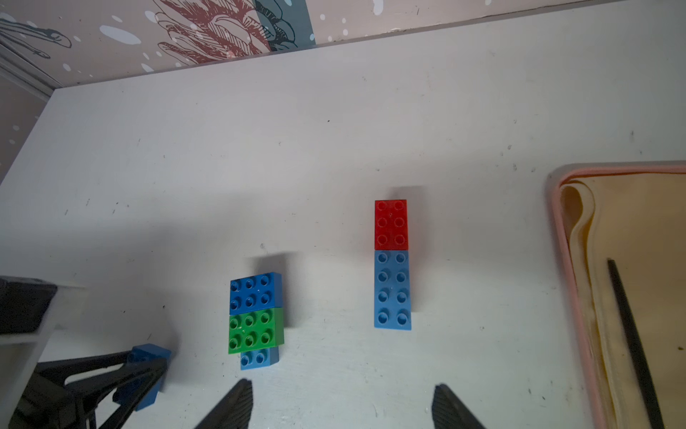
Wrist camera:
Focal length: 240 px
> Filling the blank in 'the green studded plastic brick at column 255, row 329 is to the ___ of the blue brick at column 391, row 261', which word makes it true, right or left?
Left.
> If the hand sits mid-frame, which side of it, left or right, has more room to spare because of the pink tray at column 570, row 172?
Left.
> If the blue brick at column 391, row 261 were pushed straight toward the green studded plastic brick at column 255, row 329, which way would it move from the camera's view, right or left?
Left.
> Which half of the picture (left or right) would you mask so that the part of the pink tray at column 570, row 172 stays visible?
Left.
